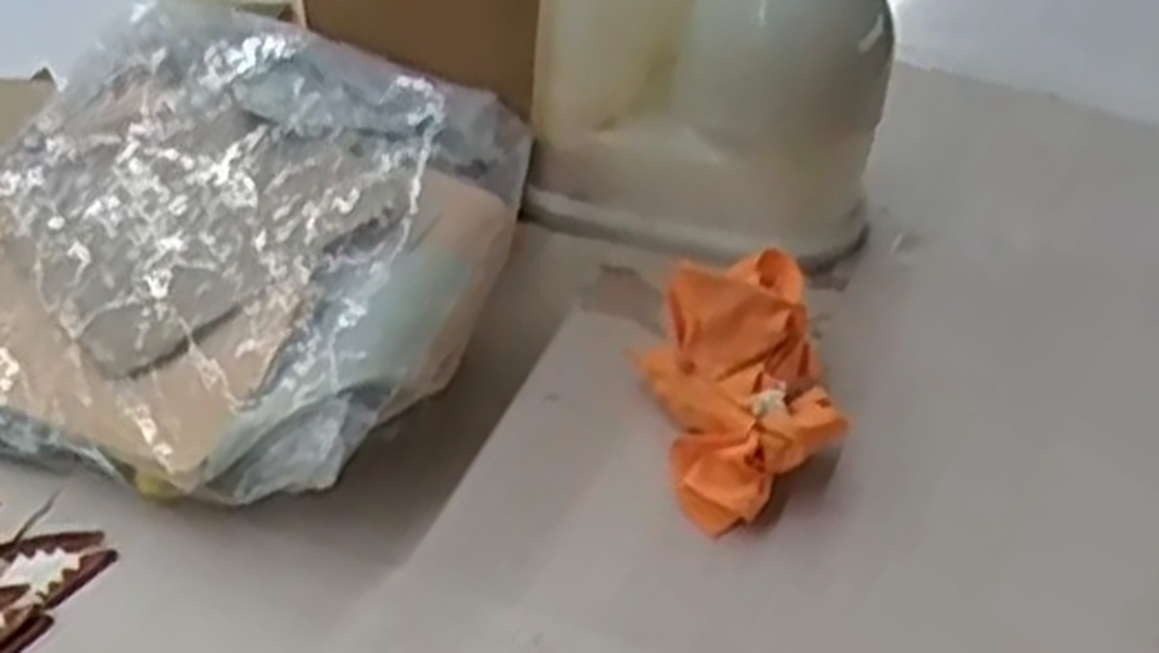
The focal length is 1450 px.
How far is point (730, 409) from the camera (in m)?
0.479
